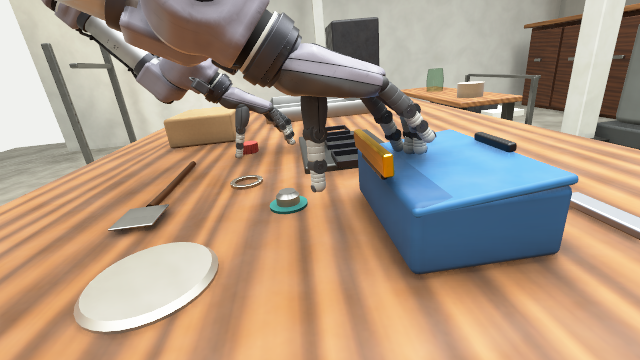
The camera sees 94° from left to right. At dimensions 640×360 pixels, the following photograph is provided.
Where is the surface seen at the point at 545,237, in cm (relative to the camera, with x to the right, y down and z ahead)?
(19.0, 4.8, 25.4)

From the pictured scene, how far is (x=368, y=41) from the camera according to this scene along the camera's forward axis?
136.83 inches

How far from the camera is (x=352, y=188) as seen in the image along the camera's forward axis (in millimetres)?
451

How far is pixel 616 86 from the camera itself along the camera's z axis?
3.613 meters

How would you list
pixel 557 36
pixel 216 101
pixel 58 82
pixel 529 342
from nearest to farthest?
pixel 529 342 < pixel 216 101 < pixel 58 82 < pixel 557 36

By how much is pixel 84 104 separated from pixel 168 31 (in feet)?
19.584

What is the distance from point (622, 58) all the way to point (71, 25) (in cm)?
500.7

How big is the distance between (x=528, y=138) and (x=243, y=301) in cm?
63.3

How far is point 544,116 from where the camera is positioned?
428.3 cm

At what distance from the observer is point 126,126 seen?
4633mm

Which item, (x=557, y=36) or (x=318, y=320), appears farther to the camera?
(x=557, y=36)

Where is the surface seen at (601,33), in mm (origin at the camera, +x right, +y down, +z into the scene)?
(2462, -1281, 2635)

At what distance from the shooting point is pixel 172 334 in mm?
223

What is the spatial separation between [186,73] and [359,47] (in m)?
3.291

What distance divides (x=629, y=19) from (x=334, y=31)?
3.326m

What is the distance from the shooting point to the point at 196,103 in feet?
16.420

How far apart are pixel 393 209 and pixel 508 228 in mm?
93

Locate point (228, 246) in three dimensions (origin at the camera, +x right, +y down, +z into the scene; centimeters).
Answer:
(-10.0, 7.3, 33.0)

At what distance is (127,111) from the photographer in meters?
4.581

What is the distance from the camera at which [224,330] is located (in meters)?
0.222

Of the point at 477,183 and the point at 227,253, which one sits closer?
the point at 477,183

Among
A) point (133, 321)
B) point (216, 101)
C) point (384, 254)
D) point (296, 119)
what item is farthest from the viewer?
point (296, 119)

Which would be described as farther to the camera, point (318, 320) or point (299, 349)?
point (318, 320)
